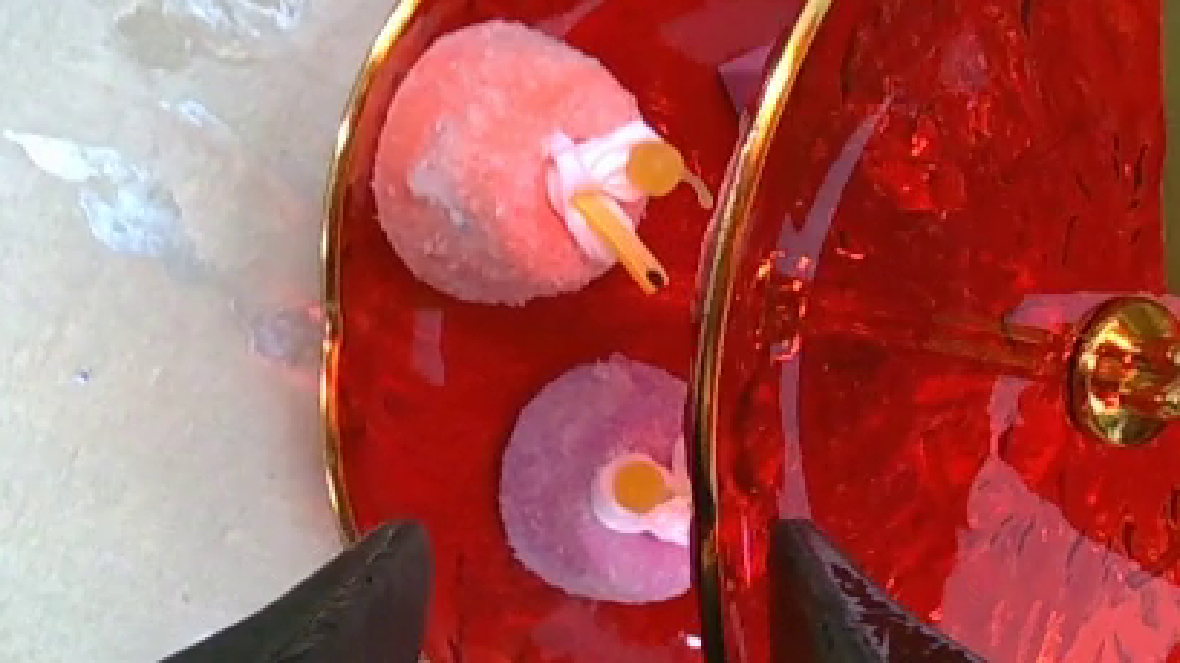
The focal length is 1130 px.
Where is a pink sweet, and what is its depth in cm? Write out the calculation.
Position in the image: (474, 223)
Opposite edges: (472, 301), (530, 30)
Size in the image = √((530 − 472)² + (301 − 30)²) = 277 px
True size ≈ 5.4 cm
Distance = focal length × true size / size in the image = 1130 × 5.4 / 277 = 22.0 cm
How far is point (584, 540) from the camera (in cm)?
23.6
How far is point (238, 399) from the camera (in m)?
0.230
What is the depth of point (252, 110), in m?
0.225
